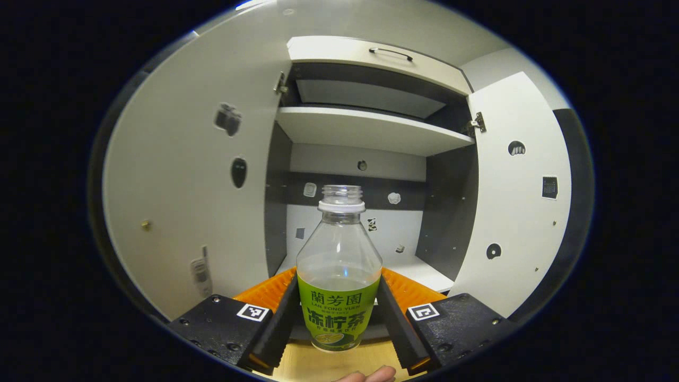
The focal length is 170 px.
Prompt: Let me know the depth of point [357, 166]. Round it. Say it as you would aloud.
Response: Fifty-four centimetres

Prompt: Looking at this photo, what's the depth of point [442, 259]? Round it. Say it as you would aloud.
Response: Forty centimetres

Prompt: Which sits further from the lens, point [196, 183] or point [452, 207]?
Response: Point [452, 207]

